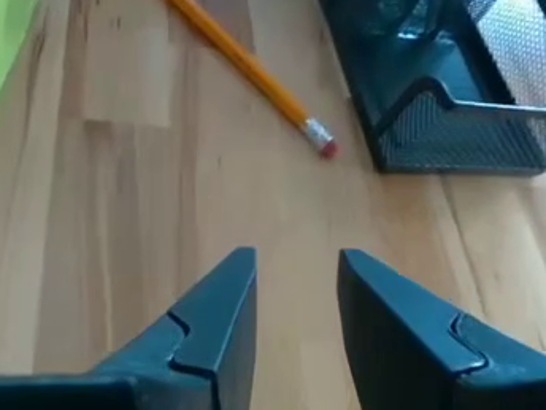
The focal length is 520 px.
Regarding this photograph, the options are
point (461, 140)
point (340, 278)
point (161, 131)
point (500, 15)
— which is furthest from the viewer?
point (500, 15)

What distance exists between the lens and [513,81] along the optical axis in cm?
29.0

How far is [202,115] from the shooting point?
0.715 ft

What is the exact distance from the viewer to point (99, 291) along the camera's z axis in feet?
0.553

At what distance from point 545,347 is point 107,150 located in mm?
198

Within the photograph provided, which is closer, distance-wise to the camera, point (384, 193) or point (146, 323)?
point (146, 323)

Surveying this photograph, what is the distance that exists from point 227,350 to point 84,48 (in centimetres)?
18.5

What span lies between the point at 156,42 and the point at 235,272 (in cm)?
16.8

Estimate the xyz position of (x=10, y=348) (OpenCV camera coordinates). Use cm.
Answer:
(-7.8, 4.2, 15.1)

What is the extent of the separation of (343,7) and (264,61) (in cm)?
6.0

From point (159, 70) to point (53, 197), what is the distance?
76 millimetres

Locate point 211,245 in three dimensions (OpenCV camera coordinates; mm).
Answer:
(-23, 15, 191)

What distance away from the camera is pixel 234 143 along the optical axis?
0.217 m

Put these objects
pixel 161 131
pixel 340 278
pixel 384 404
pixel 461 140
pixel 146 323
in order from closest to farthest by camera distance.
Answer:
pixel 384 404 → pixel 340 278 → pixel 146 323 → pixel 161 131 → pixel 461 140

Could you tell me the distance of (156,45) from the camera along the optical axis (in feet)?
0.746

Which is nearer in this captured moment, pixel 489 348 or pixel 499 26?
pixel 489 348

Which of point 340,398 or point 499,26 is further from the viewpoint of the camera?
point 499,26

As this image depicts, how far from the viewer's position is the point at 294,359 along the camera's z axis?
0.598ft

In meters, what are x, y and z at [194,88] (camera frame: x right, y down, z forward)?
(-0.035, -0.051, 0.223)

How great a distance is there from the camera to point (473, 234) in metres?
0.242

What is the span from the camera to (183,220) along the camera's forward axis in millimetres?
192

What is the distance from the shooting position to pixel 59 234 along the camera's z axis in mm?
172

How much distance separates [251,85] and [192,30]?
39 millimetres
